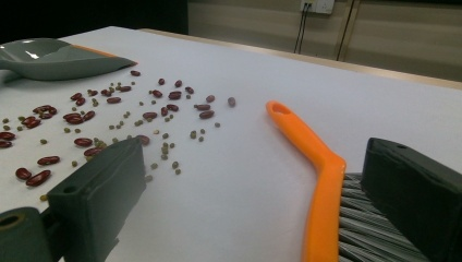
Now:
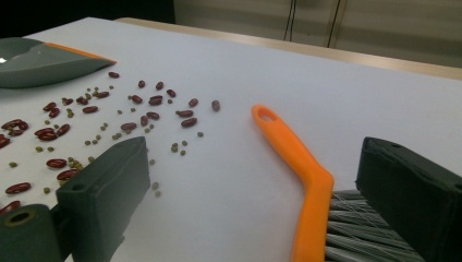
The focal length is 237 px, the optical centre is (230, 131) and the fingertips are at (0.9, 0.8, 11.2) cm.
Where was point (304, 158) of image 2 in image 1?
[317, 145]
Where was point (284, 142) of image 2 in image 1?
[298, 131]
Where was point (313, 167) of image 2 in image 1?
[325, 154]
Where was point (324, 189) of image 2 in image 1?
[336, 173]
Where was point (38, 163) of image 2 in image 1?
[66, 141]
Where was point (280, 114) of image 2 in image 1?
[293, 109]
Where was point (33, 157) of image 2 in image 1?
[61, 136]
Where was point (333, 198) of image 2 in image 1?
[347, 179]
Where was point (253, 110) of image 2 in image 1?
[268, 105]
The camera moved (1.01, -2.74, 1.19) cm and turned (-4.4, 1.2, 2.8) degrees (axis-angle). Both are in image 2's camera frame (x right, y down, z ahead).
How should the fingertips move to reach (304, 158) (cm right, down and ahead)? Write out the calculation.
In image 1: (317, 145)
Lens distortion: small
Corrected for the turn = (317, 145) rotated by (4.4, -1.2, -2.8) degrees = (311, 123)
Shift in y = 123 − 158 = -35 px
Pixels from centre = 123 − 131 = -8 px
Depth = (focal length × move down − pixels from centre × move ahead) / shift = (237 × (-2.74) − (-8) × 1.19) / (-35) = (-649.38 − (-9.52)) / (-35) = -639.86 / (-35) = 18.3 cm
Right of the camera = (x − centre x) × depth / focal length = (304 − 230) × 18.3 / 237 = 5.7 cm
Down from the camera = (y − centre y) × depth / focal length = (158 − 131) × 18.3 / 237 = 2.1 cm
Offset = (right, down, depth) − fingertips = (5.7, 2.1, 18.3) − (0.9, 0.8, 11.2) = (4.8, 1.3, 7.1) cm
Between the fingers? no
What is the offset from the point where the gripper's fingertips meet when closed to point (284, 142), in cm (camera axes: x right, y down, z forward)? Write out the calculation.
In image 1: (298, 131)
Lens distortion: small
Corrected for the turn = (298, 131) rotated by (4.4, -1.2, -2.8) degrees = (292, 110)
Shift in y = 110 − 142 = -32 px
Pixels from centre = 110 − 131 = -21 px
Depth = (focal length × move down − pixels from centre × move ahead) / shift = (237 × (-2.74) − (-21) × 1.19) / (-32) = (-649.38 − (-24.99)) / (-32) = -624.39 / (-32) = 19.5 cm
Right of the camera = (x − centre x) × depth / focal length = (284 − 230) × 19.5 / 237 = 4.4 cm
Down from the camera = (y − centre y) × depth / focal length = (142 − 131) × 19.5 / 237 = 0.9 cm
Offset = (right, down, depth) − fingertips = (4.4, 0.9, 19.5) − (0.9, 0.8, 11.2) = (3.5, 0.1, 8.3) cm
Between the fingers? no
